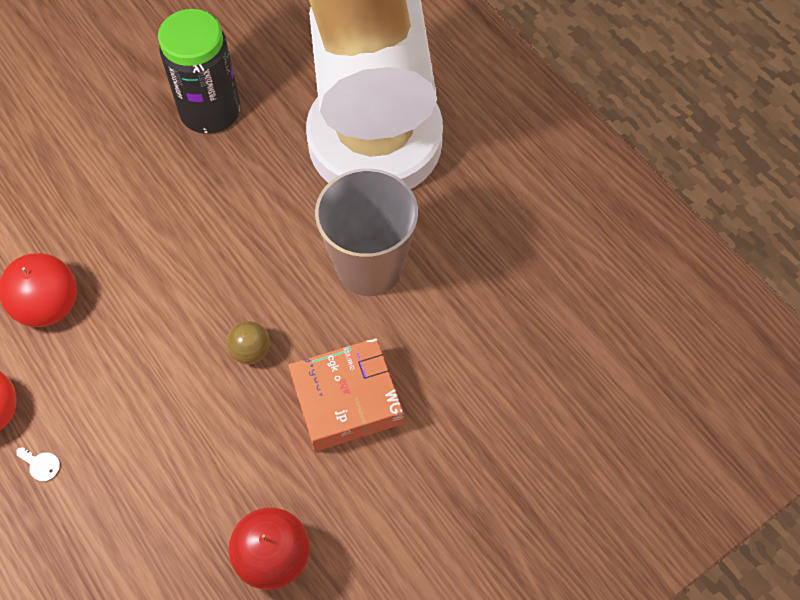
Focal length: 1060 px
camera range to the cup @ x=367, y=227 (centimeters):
103
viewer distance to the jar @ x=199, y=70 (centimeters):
101
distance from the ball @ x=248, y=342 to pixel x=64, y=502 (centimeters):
21
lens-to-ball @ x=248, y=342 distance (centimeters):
96
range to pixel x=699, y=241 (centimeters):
105
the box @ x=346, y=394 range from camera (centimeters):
94
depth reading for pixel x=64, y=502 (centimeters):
93
